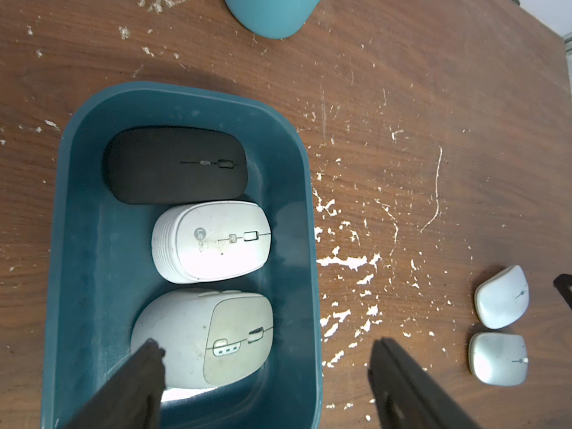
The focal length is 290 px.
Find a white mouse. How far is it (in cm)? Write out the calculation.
Position in the image: (502, 295)
Opposite edges: (492, 277), (514, 321)
Apparent span = √((514 - 492)² + (321 - 277)²) = 49 px
Actual span ≈ 6.2 cm
Depth = focal length × actual span / apparent span = 290 × 6.2 / 49 = 36.7 cm
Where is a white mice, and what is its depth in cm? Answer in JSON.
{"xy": [497, 349], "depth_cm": 35.9}
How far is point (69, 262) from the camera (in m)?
0.167
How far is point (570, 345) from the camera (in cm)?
46.6
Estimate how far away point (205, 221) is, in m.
0.215
